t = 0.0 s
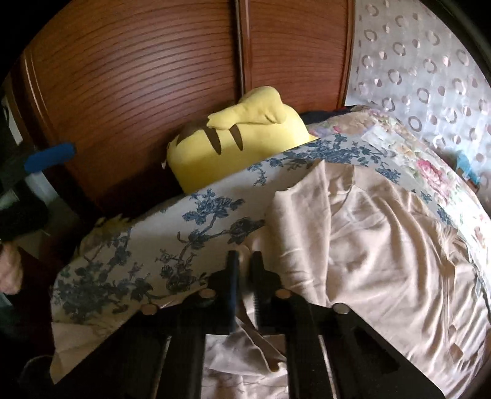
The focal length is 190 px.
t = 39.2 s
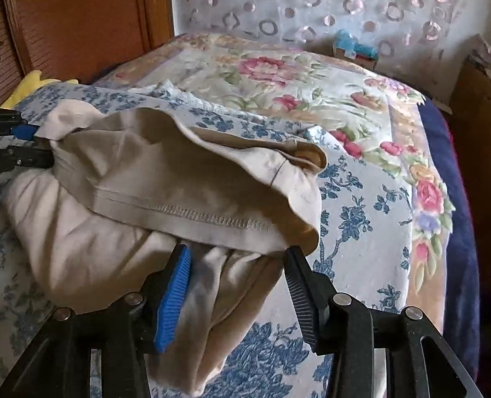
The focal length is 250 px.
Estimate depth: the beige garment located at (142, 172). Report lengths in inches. roughly 5.6 inches
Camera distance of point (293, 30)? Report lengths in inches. roughly 61.6 inches
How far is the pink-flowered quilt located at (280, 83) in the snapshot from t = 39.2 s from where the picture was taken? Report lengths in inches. roughly 34.9 inches
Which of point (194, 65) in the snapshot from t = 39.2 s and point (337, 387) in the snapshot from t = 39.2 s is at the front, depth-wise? point (337, 387) in the snapshot from t = 39.2 s
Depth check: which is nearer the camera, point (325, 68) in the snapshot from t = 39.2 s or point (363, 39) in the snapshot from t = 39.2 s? point (325, 68) in the snapshot from t = 39.2 s
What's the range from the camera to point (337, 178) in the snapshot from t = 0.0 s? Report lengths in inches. roughly 8.5 inches
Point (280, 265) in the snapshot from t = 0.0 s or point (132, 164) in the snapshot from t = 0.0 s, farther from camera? point (132, 164) in the snapshot from t = 0.0 s
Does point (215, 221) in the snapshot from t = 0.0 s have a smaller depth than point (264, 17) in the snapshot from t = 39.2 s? yep
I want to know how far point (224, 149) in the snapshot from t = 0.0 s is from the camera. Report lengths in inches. roughly 16.6 inches
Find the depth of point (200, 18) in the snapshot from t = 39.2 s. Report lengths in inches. roughly 67.4 inches
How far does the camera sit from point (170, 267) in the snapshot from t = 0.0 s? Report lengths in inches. roughly 6.3 inches
